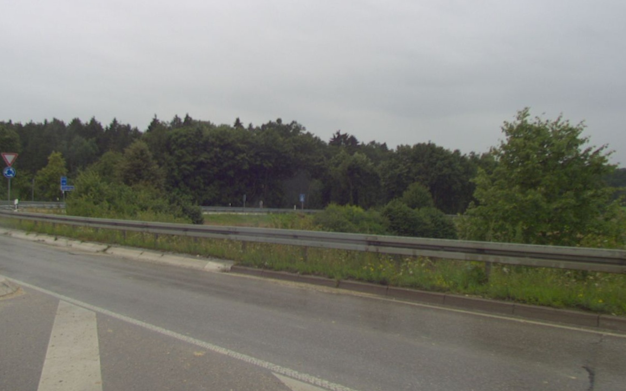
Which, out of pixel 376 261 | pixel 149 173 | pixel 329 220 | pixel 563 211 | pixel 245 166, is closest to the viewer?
pixel 376 261

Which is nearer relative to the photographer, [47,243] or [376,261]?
[376,261]

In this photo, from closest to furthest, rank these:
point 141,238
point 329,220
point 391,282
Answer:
point 391,282 → point 141,238 → point 329,220

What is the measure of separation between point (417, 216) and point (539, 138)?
54015 mm

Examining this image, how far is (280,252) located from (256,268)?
1.00 m

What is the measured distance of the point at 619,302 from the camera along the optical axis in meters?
7.39

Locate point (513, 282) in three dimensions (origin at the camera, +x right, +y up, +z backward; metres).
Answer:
(2.97, -1.27, -8.54)

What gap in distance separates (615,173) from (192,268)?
390 inches

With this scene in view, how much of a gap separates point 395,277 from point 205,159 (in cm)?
6930

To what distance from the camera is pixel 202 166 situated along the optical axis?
77.7 metres

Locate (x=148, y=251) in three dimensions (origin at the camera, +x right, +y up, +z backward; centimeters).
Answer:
(-476, -159, -1519)

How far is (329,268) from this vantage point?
35.4 ft

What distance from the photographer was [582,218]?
43.8ft

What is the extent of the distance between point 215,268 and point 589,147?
8.90m

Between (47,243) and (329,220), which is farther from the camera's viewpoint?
(329,220)

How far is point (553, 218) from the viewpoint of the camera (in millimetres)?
12723

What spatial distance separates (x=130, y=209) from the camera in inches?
1230

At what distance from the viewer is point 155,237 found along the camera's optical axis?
1563 cm

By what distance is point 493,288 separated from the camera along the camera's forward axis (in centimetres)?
867

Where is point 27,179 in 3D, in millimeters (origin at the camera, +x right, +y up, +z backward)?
(-39532, 2085, -71016)

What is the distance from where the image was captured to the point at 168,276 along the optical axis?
35.7 ft

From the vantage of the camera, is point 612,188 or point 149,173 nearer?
point 612,188

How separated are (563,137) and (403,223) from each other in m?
52.9
